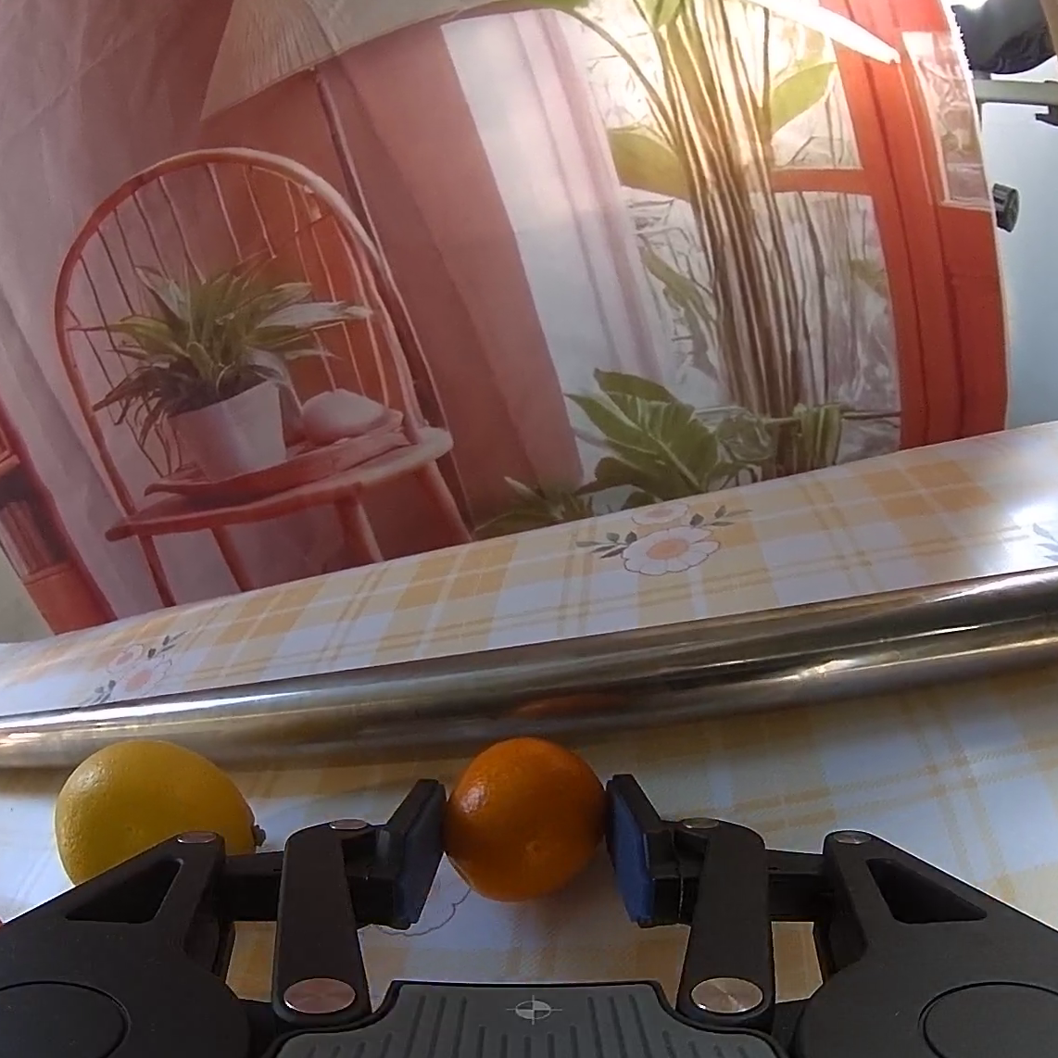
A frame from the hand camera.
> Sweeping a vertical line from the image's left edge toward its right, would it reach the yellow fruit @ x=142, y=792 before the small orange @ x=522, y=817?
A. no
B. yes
B.
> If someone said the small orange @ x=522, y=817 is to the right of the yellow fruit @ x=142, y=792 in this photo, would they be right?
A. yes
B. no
A.
